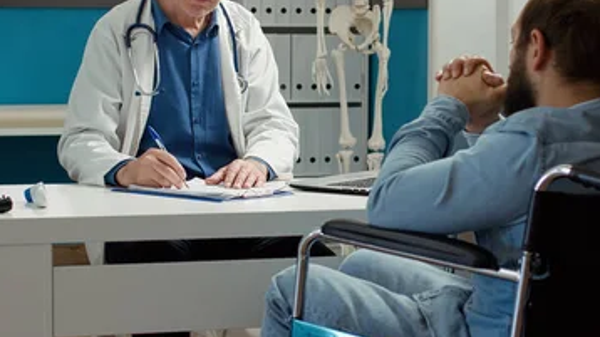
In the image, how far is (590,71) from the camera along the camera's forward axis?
67.8 inches

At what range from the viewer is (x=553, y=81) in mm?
1740

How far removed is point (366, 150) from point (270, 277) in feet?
10.1

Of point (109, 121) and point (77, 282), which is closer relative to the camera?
point (77, 282)

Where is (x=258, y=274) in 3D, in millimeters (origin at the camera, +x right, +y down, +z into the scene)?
(-70, 179, 2144)

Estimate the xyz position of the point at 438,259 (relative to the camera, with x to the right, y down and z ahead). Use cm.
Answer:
(18, 11, 160)

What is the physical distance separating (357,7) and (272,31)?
0.72 meters

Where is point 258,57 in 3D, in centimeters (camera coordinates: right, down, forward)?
(-10, -26, 295)

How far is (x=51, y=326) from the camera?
2023mm

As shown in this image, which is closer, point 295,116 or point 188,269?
point 188,269

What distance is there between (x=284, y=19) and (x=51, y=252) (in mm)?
3180

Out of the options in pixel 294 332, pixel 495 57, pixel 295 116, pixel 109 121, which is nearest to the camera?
pixel 294 332

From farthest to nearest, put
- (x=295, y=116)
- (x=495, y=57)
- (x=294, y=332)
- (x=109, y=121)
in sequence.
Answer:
(x=295, y=116) > (x=495, y=57) > (x=109, y=121) > (x=294, y=332)

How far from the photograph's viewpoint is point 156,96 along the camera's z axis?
2.81 metres

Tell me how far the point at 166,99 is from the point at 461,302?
1.22m

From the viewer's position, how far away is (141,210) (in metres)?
2.10

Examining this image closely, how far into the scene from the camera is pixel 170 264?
210 centimetres

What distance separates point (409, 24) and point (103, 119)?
238cm

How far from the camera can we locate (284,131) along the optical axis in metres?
2.92

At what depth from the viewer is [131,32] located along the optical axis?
2.78 m

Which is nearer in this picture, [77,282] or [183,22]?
[77,282]

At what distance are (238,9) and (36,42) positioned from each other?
2.41 meters

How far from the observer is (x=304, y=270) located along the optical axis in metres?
1.79
